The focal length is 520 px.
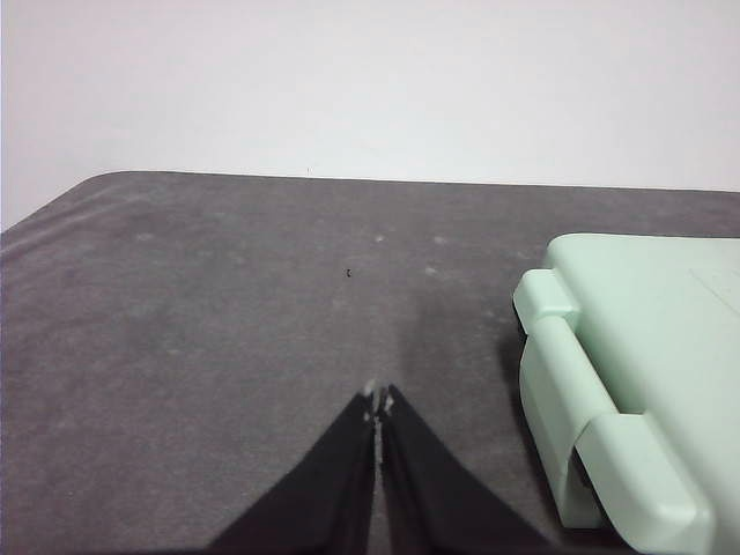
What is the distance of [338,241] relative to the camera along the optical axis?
535 mm

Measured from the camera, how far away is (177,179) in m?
0.681

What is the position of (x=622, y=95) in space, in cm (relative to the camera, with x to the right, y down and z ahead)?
(30.8, -23.1, 66.6)

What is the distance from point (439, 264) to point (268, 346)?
19.5cm

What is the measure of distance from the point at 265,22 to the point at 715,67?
1.811ft

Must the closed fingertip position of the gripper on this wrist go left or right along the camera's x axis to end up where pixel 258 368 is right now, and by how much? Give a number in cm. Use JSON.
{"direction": "left", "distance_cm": 8.2}

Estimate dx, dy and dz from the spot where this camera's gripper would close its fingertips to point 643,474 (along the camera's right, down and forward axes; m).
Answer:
(0.092, 0.039, 0.062)

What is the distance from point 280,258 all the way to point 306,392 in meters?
0.193

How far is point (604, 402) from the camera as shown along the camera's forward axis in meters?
0.223

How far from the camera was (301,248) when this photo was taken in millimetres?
518

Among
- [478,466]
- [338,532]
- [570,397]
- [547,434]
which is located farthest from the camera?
[478,466]

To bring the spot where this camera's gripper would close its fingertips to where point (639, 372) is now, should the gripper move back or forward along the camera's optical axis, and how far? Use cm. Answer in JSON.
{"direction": "forward", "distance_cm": 10.1}

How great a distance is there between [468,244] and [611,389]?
314 millimetres

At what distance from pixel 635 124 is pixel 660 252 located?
43.5 cm

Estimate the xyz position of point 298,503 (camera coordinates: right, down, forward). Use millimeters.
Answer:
(-11, 32, 75)

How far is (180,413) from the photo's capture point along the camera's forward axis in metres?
0.312

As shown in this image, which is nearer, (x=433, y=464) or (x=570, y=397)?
(x=433, y=464)

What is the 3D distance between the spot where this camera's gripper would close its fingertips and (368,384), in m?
0.205

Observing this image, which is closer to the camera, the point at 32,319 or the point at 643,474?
the point at 643,474

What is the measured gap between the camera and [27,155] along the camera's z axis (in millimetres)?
690

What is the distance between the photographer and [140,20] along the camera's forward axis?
2.023 ft

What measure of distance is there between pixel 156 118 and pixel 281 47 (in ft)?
0.606

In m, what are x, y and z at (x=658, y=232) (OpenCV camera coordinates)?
(0.310, -0.050, 0.586)

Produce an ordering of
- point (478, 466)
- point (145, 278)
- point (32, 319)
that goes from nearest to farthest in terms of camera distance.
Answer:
point (478, 466), point (32, 319), point (145, 278)

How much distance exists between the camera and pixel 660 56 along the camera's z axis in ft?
2.114

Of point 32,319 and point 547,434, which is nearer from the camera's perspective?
point 547,434

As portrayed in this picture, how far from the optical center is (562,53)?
0.642 m
